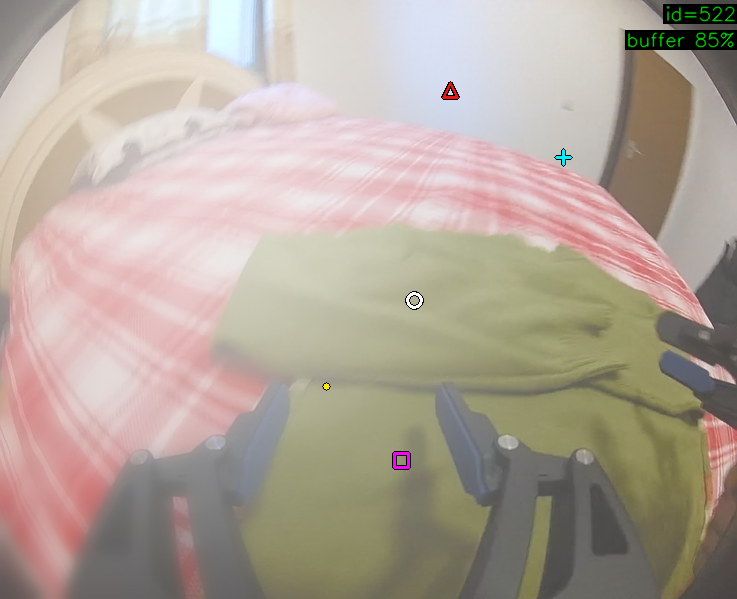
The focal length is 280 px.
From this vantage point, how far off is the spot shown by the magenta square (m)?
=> 0.119 m
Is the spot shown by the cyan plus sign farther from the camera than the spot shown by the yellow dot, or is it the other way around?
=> the spot shown by the cyan plus sign
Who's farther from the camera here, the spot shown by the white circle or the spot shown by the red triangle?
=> the spot shown by the red triangle
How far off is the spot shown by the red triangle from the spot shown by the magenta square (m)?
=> 2.297 m
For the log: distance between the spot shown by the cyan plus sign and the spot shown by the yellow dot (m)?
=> 2.436 m
